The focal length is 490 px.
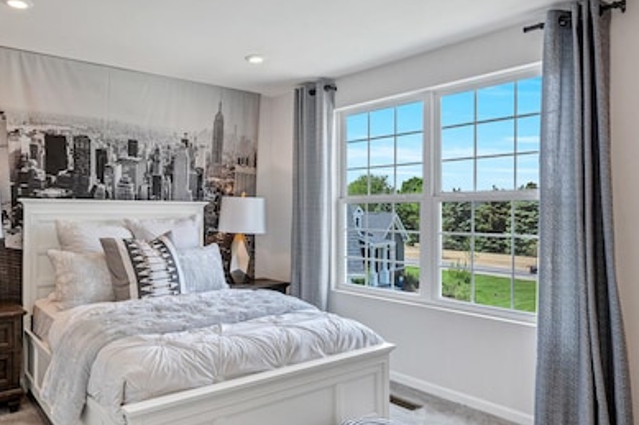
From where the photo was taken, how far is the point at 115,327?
2.28m

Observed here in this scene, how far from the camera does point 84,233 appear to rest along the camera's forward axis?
3355 millimetres

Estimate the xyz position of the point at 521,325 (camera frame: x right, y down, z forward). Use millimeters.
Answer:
(1233, 705, 3259)

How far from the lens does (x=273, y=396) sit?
7.47 feet

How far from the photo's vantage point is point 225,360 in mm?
2153

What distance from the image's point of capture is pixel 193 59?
369cm

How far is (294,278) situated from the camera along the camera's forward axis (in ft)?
14.5

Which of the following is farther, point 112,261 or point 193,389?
point 112,261

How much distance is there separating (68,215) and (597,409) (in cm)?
353

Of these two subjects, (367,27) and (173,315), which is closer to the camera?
(173,315)

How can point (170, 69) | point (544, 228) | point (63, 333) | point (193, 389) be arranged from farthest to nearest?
point (170, 69)
point (544, 228)
point (63, 333)
point (193, 389)

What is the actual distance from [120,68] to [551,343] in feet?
11.7

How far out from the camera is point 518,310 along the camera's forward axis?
3343mm

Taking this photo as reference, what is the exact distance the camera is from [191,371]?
2025mm

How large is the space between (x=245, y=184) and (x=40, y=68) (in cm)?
205

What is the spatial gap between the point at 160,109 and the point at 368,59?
176 cm

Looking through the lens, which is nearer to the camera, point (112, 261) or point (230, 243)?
point (112, 261)

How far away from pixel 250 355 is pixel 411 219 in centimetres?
205

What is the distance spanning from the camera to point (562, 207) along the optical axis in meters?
2.90

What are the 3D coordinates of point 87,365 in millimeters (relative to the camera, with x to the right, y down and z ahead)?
(-1050, 692, 2121)

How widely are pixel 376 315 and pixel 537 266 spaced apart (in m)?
1.32

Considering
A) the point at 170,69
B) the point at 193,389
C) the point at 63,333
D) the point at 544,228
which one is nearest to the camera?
the point at 193,389

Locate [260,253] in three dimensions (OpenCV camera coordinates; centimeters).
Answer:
(-60, 41, 485)
